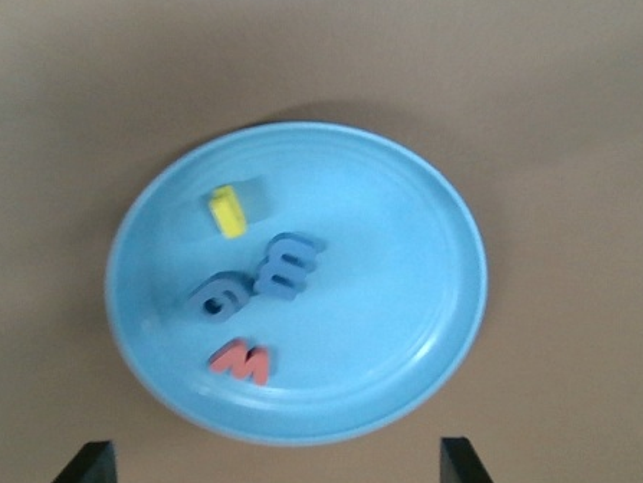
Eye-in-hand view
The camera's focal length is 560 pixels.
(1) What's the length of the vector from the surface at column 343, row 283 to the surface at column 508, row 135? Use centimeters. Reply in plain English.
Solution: My estimate is 11.9 cm.
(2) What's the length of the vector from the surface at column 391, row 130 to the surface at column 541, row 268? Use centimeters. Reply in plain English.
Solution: My estimate is 12.4 cm.
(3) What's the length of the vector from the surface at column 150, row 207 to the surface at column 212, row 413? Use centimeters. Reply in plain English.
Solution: My estimate is 13.5 cm.
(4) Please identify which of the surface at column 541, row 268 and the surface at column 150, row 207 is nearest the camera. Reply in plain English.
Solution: That would be the surface at column 150, row 207.
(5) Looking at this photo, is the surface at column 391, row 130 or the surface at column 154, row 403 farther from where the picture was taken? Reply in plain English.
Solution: Probably the surface at column 154, row 403.
